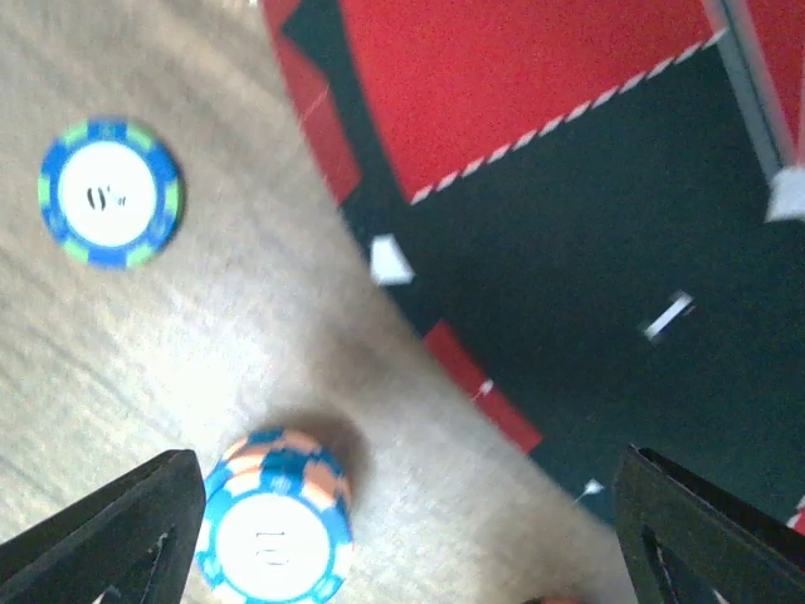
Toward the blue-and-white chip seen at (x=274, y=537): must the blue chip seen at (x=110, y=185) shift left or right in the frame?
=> right
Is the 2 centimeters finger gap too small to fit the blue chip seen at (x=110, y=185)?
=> yes
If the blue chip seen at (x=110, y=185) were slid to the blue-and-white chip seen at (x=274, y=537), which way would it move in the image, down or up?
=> down
